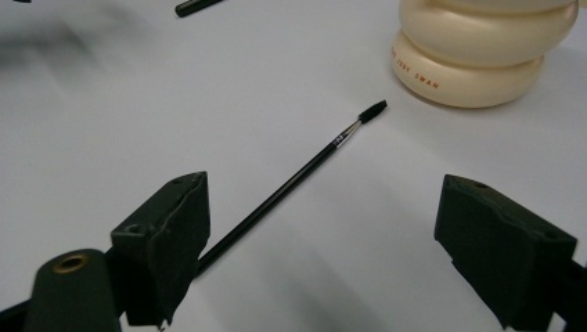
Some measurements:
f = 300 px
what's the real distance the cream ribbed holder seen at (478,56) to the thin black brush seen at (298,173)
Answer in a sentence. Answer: In the real scene, the cream ribbed holder seen at (478,56) and the thin black brush seen at (298,173) are separated by 12.6 centimetres, point to point.
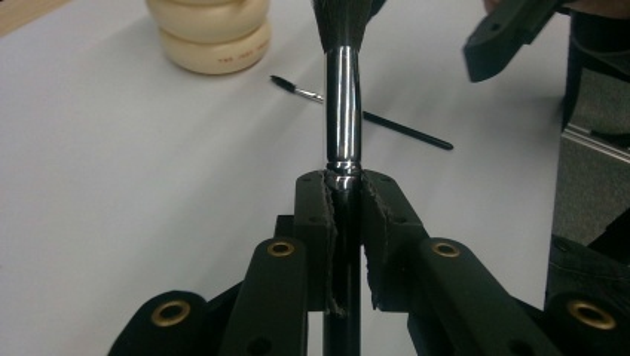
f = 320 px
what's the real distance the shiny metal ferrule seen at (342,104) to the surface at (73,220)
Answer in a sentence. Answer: In the real scene, the shiny metal ferrule seen at (342,104) and the surface at (73,220) are separated by 21.2 centimetres, point to point.
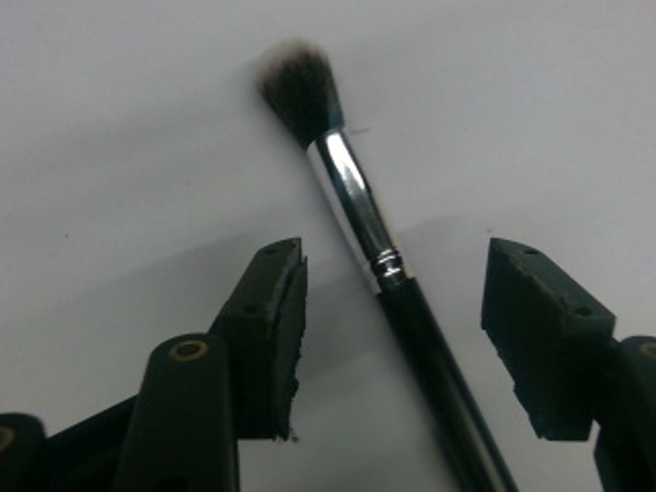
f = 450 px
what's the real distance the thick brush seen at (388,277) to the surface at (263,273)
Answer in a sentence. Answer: In the real scene, the thick brush seen at (388,277) and the surface at (263,273) are separated by 4.7 centimetres, point to point.
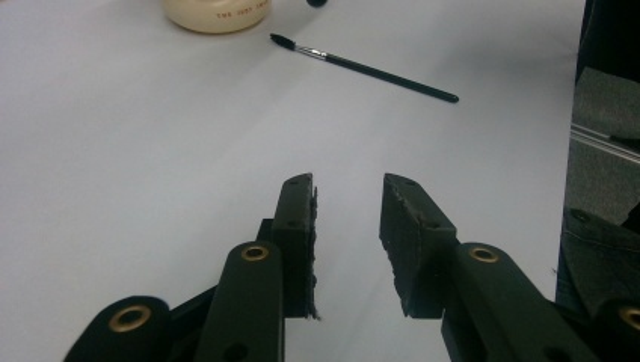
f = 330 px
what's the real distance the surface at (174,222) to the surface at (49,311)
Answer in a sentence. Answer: In the real scene, the surface at (174,222) and the surface at (49,311) are separated by 6.9 centimetres, point to point.
